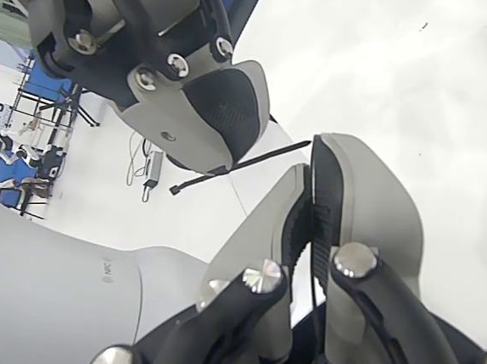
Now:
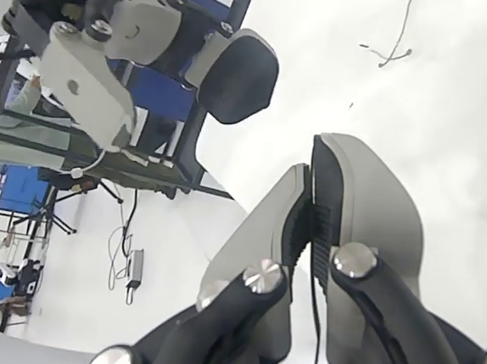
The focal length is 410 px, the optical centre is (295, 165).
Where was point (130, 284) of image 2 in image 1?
[147, 183]
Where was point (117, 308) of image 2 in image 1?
[133, 204]
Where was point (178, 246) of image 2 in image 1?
hidden
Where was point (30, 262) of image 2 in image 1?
[53, 148]
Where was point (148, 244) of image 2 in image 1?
hidden
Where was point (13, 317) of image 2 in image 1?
[34, 196]
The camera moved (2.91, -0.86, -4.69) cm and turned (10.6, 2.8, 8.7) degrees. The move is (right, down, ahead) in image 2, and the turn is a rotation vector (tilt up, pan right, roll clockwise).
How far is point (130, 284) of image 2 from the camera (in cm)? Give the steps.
Same point in image 1: (147, 183)
Lens distortion: small
Without the rotation = (147, 183) rotated by (-10.6, -2.8, -8.7) degrees = (130, 287)
Parallax in y = 287 - 284 = 3 px, too small to triangulate
Estimated depth ≈ 268.0 cm
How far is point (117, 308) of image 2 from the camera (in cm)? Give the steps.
Same point in image 1: (133, 204)
Lens distortion: too large to triangulate
Estimated depth ≈ 274.2 cm
